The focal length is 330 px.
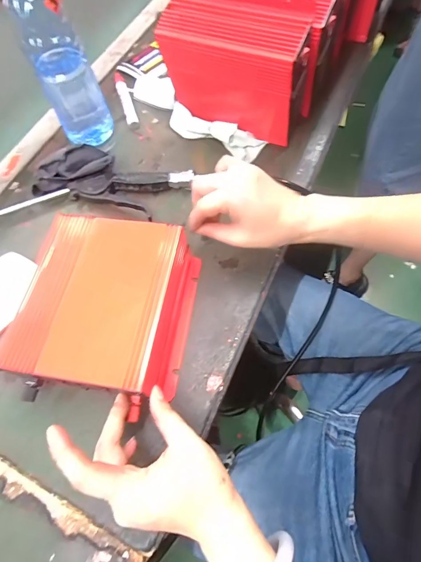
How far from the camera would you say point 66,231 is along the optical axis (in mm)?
355

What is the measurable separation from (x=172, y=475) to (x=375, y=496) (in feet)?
0.648

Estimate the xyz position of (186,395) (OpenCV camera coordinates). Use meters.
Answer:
(-0.024, 0.114, 0.329)

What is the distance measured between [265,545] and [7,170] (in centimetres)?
54.9

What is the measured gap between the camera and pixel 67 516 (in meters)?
0.295

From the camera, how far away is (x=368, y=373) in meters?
0.441

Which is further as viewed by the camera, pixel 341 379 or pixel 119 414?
pixel 341 379

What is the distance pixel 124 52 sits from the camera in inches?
23.29

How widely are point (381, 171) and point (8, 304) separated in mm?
776

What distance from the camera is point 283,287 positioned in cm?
63.9

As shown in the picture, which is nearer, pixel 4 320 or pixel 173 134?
pixel 4 320

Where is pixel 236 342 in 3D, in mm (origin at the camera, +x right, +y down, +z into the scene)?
(28, 65, 352)

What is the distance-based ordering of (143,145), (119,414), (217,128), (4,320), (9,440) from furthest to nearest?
(143,145)
(217,128)
(4,320)
(9,440)
(119,414)

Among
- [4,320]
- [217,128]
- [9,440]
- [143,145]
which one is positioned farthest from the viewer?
[143,145]

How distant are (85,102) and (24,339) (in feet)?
1.079

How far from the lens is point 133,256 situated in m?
0.342

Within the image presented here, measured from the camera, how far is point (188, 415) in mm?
319

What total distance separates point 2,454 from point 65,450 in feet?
0.468

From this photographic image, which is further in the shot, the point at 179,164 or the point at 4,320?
the point at 179,164

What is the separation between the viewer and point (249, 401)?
0.999 m

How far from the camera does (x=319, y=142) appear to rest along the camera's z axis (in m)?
0.465

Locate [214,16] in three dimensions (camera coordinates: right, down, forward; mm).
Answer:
(4, -297, 369)

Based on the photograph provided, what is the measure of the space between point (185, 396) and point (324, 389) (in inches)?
10.01
